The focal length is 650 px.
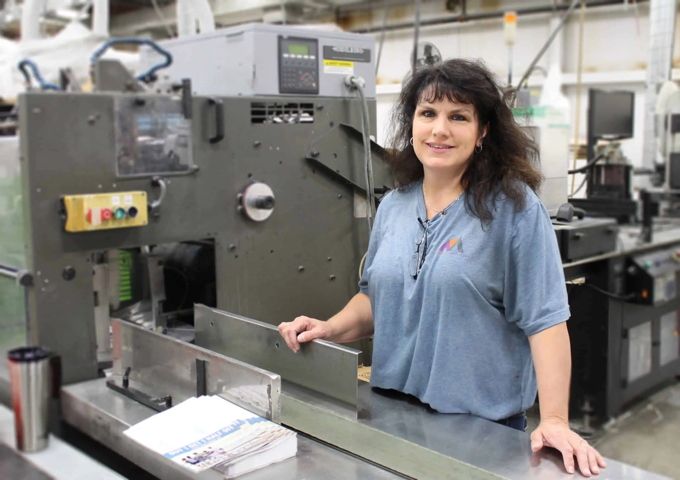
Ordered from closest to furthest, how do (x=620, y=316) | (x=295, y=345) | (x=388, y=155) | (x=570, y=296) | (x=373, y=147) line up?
(x=295, y=345) < (x=388, y=155) < (x=373, y=147) < (x=570, y=296) < (x=620, y=316)

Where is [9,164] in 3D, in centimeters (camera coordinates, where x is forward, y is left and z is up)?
(139, 70, 16)

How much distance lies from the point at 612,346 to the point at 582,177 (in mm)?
807

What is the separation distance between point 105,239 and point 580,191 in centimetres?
184

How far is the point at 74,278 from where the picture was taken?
1339 mm

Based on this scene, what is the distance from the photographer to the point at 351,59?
5.99 ft

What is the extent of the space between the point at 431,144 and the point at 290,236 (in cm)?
58

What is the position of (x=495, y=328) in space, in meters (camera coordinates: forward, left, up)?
(1.22, -0.29, -0.16)

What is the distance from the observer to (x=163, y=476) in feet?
3.62

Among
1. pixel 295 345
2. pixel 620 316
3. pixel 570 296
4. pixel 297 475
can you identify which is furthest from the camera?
pixel 620 316

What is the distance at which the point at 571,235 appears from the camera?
7.97 ft

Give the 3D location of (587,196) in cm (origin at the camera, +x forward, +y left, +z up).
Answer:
(302, -114, 20)

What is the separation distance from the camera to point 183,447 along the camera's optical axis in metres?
1.08

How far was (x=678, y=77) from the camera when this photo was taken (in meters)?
4.19

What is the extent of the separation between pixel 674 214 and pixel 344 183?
2.70 metres

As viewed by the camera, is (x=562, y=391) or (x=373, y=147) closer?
(x=562, y=391)

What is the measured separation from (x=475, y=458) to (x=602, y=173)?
8.27 feet

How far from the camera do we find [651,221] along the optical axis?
123 inches

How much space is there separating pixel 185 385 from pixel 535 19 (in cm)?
440

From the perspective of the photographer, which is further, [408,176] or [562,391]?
[408,176]

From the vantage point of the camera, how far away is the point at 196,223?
1.52 metres

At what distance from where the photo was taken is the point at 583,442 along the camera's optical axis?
104 cm

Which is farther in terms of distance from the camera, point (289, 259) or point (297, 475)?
point (289, 259)
